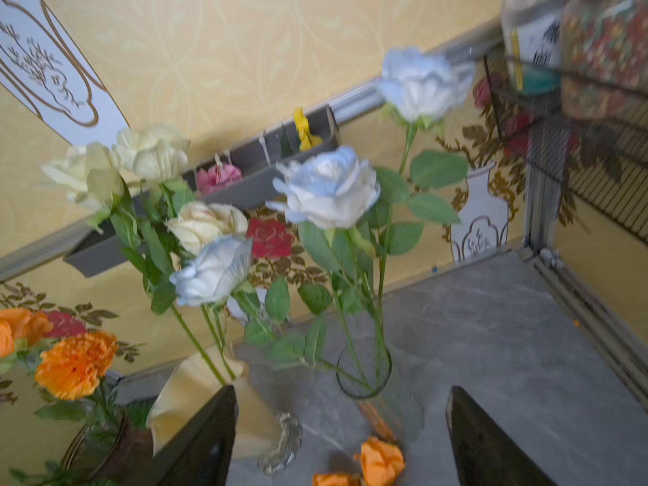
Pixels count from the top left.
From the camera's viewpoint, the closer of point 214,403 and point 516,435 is point 214,403.
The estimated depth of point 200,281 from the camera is 26.3 cm.
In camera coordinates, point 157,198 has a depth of 31.2 cm.
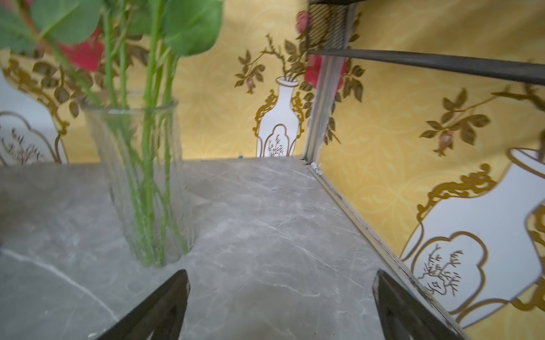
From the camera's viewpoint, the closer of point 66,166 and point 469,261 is point 469,261.
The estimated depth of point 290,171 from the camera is 53.0 cm.
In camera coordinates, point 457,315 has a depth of 28.3 cm.
